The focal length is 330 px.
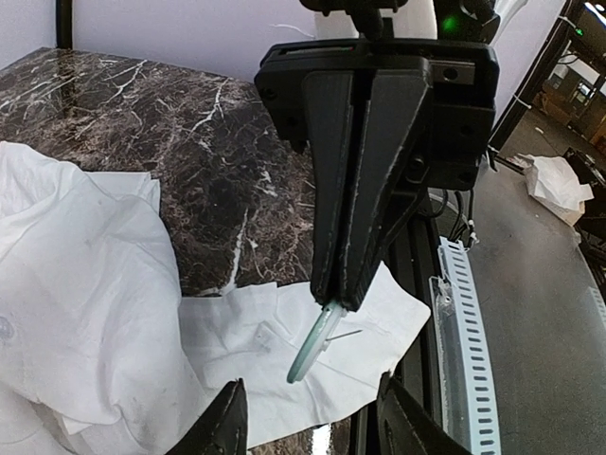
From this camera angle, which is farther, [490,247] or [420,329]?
[490,247]

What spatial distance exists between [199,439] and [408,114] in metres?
0.108

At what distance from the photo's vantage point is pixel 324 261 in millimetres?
99

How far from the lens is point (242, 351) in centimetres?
21.3

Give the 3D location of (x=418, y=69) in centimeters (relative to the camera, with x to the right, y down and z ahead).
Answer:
(4.3, -5.5, 10.0)

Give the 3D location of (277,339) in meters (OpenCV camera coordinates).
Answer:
(-0.013, 0.078, 0.216)

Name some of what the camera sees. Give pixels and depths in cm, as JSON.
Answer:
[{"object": "tiny round pale metallic brooch", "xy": [315, 343], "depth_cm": 9.5}]

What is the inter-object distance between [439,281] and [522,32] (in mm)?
508

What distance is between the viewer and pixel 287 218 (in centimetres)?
33.9

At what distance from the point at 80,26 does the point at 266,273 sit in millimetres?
729

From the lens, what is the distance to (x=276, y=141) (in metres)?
0.431

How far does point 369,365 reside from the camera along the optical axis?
24.1cm

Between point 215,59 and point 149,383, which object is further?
point 215,59

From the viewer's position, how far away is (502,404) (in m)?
0.244

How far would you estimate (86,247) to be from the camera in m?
0.188

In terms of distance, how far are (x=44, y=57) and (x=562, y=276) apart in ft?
3.468

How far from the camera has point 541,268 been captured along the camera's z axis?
0.412 metres

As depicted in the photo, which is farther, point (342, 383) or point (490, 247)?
point (490, 247)
